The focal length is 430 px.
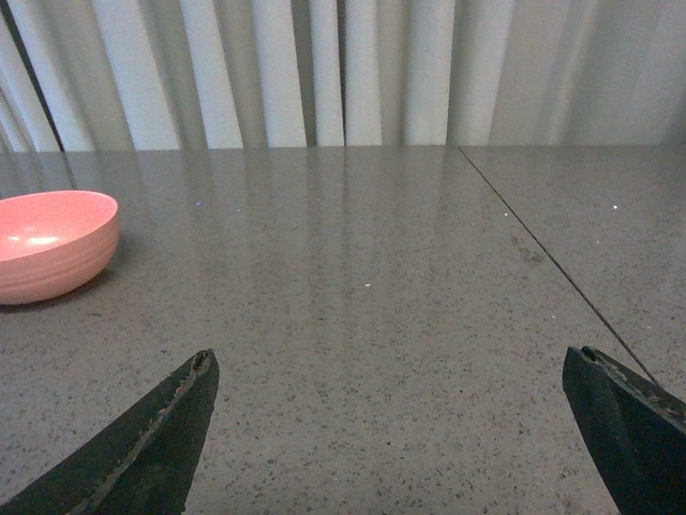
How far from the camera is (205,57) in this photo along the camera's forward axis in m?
0.65

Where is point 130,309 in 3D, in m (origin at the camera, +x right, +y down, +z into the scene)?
(-0.166, 0.036, 0.330)

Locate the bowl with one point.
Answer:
[47, 241]

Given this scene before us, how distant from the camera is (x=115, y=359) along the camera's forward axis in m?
0.28

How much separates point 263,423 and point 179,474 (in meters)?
0.16

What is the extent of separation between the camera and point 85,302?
33.9cm

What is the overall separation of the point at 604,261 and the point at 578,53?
1.476ft

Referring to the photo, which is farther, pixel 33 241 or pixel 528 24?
pixel 528 24

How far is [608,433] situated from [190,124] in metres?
0.77

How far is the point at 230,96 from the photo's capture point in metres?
0.69

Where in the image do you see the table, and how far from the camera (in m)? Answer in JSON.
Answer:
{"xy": [376, 321], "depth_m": 0.314}

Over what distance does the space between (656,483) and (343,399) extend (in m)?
0.19

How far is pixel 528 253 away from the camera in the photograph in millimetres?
400

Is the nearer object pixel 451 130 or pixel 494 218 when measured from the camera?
pixel 494 218

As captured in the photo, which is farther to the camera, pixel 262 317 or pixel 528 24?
pixel 528 24

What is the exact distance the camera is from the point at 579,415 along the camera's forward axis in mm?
95

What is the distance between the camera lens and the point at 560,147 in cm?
71.2

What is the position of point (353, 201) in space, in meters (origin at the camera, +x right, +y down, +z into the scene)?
(0.012, -0.074, 0.518)

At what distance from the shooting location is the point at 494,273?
0.37 meters
